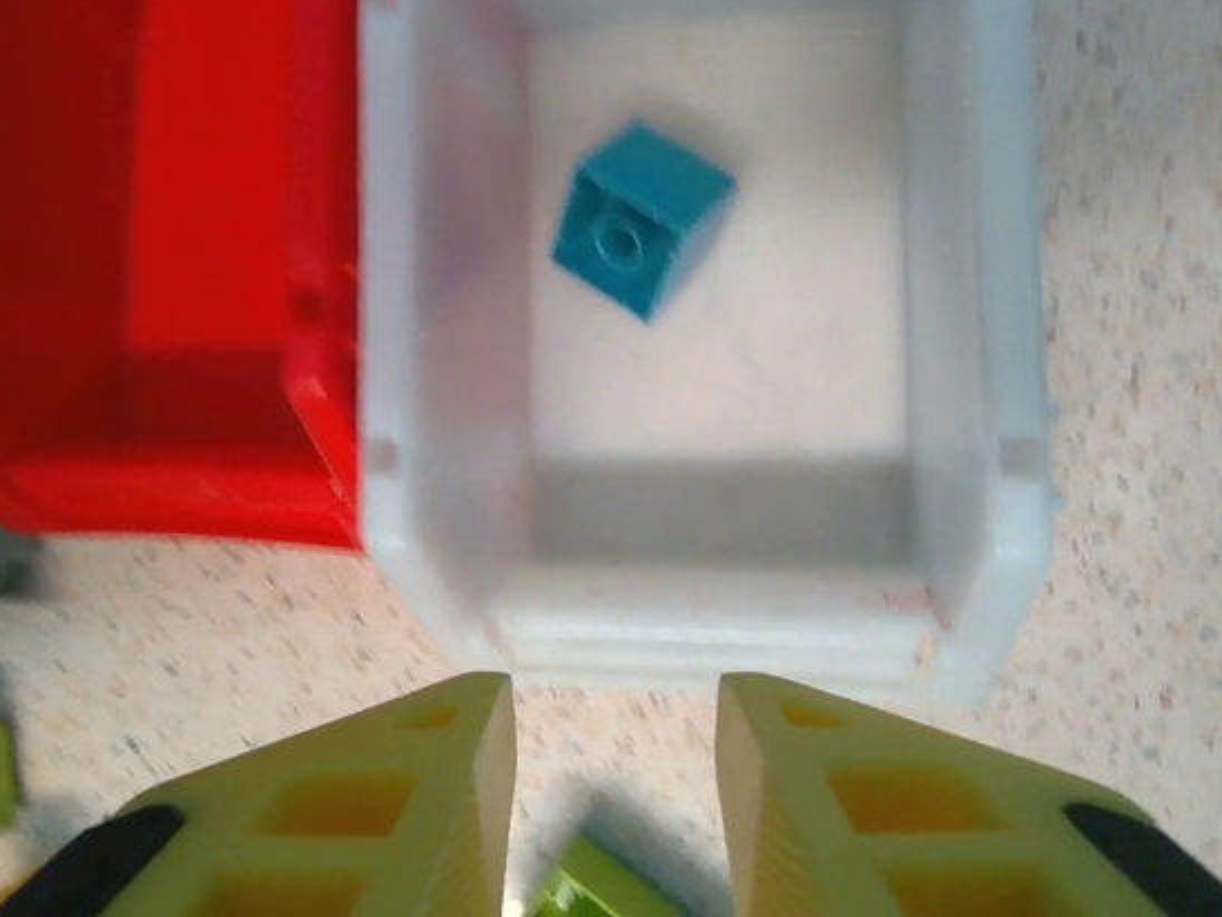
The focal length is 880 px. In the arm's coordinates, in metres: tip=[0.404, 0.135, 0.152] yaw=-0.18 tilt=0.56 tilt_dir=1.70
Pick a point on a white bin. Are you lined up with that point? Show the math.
White bin: pixel (732, 616)
Spot straight below the gripper: (703, 574)
Error right in the image ≈ 0.007 m
Error up in the image ≈ -0.007 m
Image right, in the arm's axes = (cos(yaw), sin(yaw)) = (cos(-0.18), sin(-0.18)) = (0.984, -0.179)
Image up, in the arm's axes = (-sin(yaw), cos(yaw)) = (0.179, 0.984)
Move = error right × image right + error up × image up = 0.007 × (0.984, -0.179) + (-0.007) × (0.179, 0.984) = (0.006, -0.008) m
Target = tip + move = (0.404, 0.135) + (0.006, -0.008) = (0.410, 0.127) m
Distance to move = √(0.006² + (-0.008)²) = 0.010 m
Lined up (within 0.02 m)? 0.010 < 0.02, so yes
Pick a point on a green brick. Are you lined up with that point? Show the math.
Green brick: pixel (609, 884)
Spot straight below the gripper: (703, 574)
Error right in the image ≈ -0.026 m
Error up in the image ≈ -0.079 m
Image right, in the arm's axes = (cos(yaw), sin(yaw)) = (cos(-0.18), sin(-0.18)) = (0.984, -0.179)
Image up, in the arm's axes = (-sin(yaw), cos(yaw)) = (0.179, 0.984)
Move = error right × image right + error up × image up = -0.026 × (0.984, -0.179) + (-0.079) × (0.179, 0.984) = (-0.040, -0.073) m
Target = tip + move = (0.404, 0.135) + (-0.040, -0.073) = (0.364, 0.062) m
Distance to move = √((-0.040)² + (-0.073)²) = 0.083 m
Lined up (within 0.02 m)? 0.083 ≥ 0.02, so no
